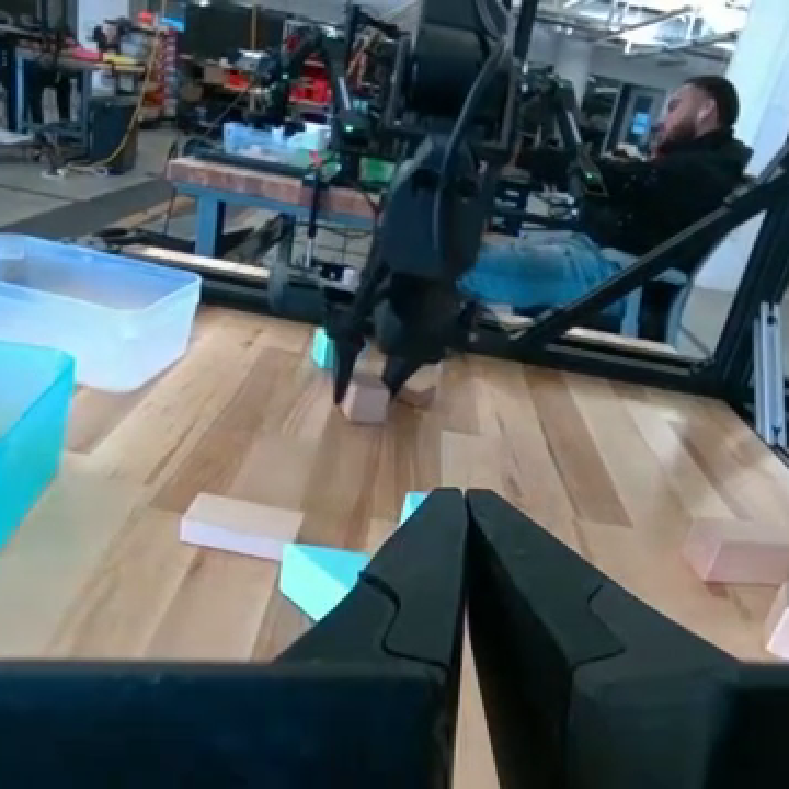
finger-to-teal block seen at column 321, row 570 gap (centimeters):
23.7
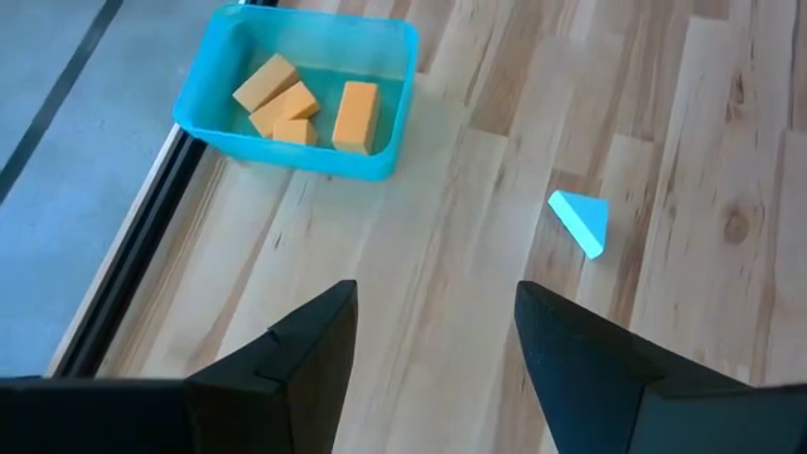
finger-to-teal bin seen at column 341, row 48 gap (centimeters):
34.3
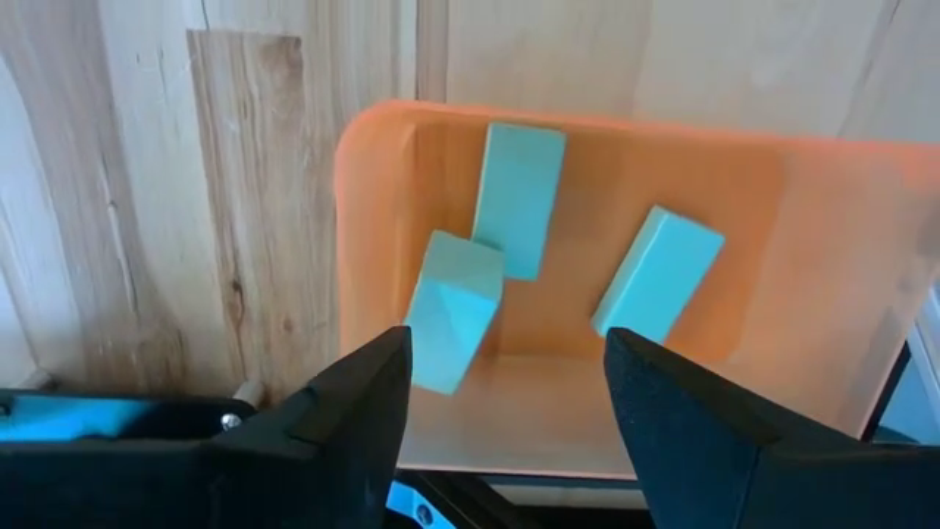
finger-to-orange bin seen at column 820, row 206 gap (centimeters):
18.3
